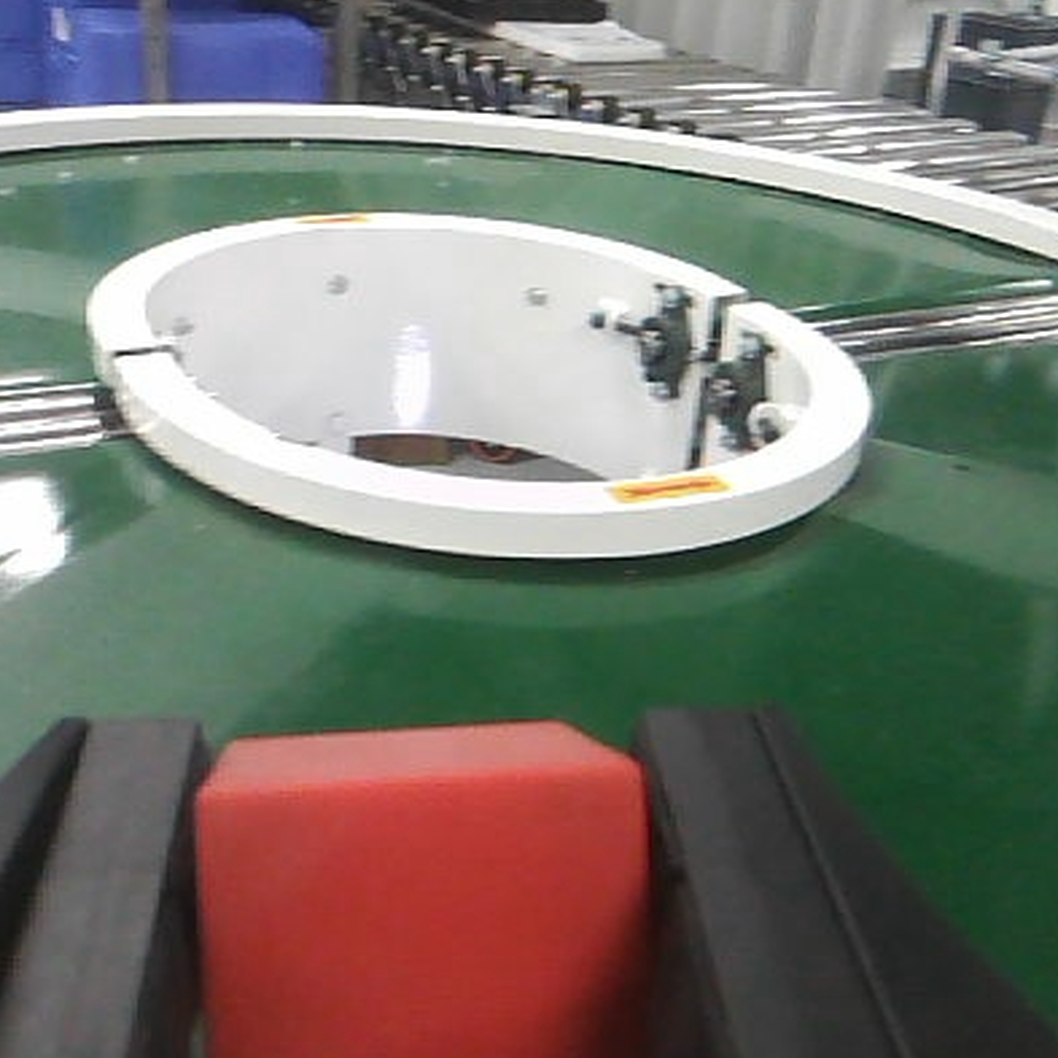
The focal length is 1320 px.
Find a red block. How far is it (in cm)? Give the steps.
Location: (426, 900)
Edges: (205, 955), (647, 944)
Size in the image = sqrt((647 - 205)**2 + (955 - 944)**2) = 442 px
True size ~ 3.4 cm
Distance = focal length * true size / size in the image = 1320 * 3.4 / 442 = 10.2 cm
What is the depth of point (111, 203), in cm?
147.0
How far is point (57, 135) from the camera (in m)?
1.65
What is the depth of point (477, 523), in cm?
78.0
